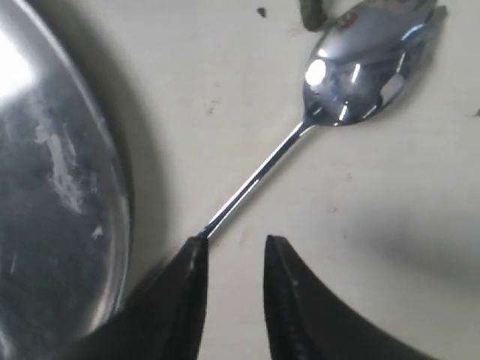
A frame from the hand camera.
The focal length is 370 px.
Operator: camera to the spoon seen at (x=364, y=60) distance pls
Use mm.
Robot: Somewhere near 138 mm.
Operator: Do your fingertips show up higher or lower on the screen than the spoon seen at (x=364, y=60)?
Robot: The fingertips are lower in the photo.
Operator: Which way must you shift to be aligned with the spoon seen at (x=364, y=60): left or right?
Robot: Hmm, right.
